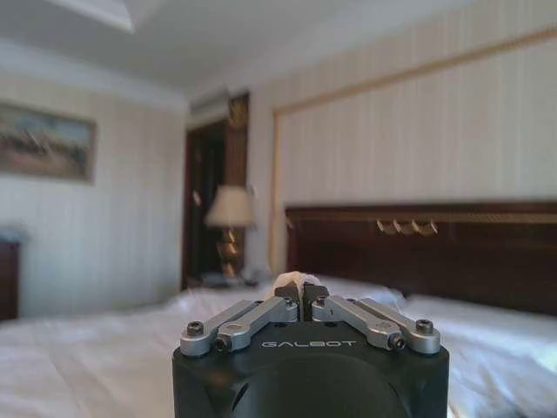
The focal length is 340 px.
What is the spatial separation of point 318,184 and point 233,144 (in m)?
1.148

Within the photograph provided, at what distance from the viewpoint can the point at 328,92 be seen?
2508 mm

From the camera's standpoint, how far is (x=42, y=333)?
1.313m

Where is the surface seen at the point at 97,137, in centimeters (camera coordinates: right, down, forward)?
(-181.0, -74.6, 336.3)

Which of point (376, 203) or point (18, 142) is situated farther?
point (18, 142)

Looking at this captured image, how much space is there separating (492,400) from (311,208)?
1757 millimetres

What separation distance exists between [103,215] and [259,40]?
223.9 centimetres

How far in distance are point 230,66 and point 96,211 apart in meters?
1.924

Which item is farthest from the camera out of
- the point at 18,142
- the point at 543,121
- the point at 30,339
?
the point at 18,142

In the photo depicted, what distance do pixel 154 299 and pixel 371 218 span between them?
269.3 centimetres

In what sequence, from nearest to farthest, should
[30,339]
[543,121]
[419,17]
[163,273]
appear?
1. [30,339]
2. [543,121]
3. [419,17]
4. [163,273]

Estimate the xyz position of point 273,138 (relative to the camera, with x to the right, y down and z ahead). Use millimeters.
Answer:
(-57, -626, 2910)

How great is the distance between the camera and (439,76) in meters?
1.939

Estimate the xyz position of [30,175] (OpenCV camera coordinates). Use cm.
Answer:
(-220.2, -32.8, 298.7)

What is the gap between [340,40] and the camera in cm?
243.5

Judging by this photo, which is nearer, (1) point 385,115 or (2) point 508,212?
(2) point 508,212

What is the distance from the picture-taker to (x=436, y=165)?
192.6 cm

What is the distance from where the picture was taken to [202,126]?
373.1cm

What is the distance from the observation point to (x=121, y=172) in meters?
3.530

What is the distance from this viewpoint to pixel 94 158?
3.349 m

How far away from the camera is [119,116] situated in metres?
3.518

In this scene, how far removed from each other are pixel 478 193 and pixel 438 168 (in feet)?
0.837

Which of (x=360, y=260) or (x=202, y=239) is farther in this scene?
(x=202, y=239)
